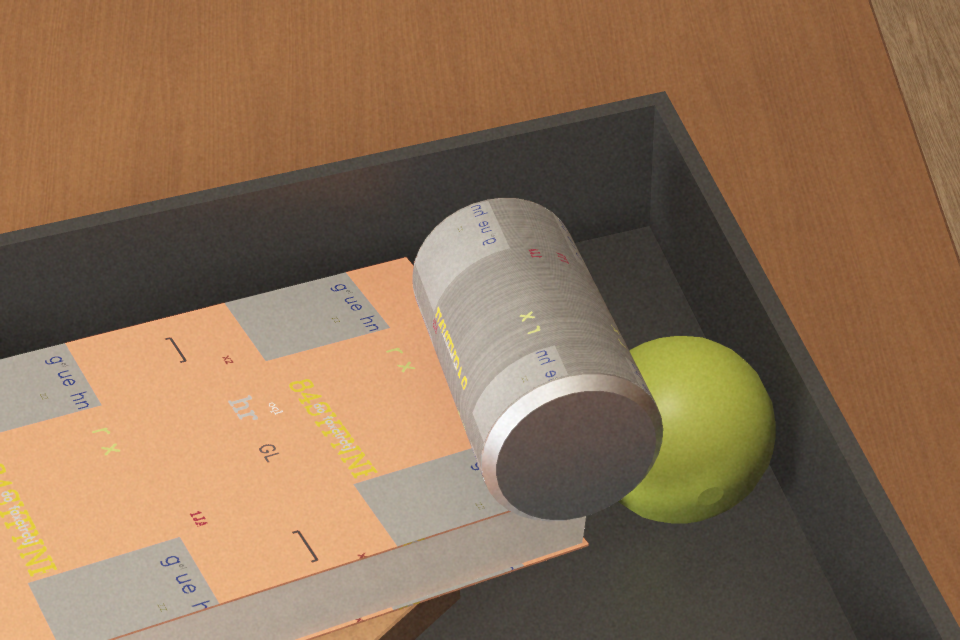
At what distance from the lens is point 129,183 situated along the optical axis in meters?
0.914

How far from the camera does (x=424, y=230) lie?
0.840m

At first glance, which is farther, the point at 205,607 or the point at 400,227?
the point at 400,227

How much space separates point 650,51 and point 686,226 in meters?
0.176

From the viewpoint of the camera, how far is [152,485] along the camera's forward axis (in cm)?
69.4

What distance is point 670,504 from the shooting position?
726 millimetres

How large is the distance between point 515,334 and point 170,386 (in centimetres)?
14.6

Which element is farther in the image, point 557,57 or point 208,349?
point 557,57

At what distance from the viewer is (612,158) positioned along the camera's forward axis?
84.1 centimetres

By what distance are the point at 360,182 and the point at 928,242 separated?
260 millimetres

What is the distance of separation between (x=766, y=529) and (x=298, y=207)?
0.770 feet

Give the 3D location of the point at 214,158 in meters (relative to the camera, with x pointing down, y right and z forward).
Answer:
(-0.077, -0.127, 0.924)

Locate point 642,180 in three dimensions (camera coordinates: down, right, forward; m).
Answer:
(-0.062, 0.072, 0.856)

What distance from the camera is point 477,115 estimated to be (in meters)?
0.939

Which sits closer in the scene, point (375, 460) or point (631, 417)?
point (631, 417)

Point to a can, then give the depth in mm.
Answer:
(534, 362), 664 mm

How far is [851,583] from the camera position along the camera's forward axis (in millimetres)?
715

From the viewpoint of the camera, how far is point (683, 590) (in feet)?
2.430
